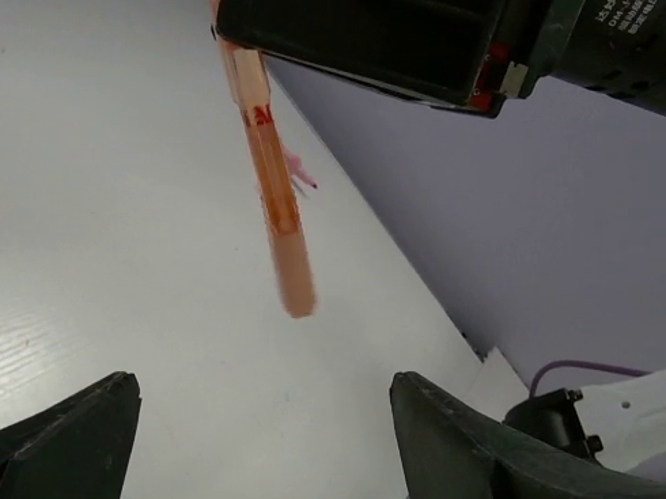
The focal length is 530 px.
Along the approach axis only, how far from the fingertips to the orange marker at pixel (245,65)? Reply in plain English.
Close to 9 centimetres.
Please check if the fingers are aligned to the orange marker within 3.2 centimetres. Answer yes or no.
no
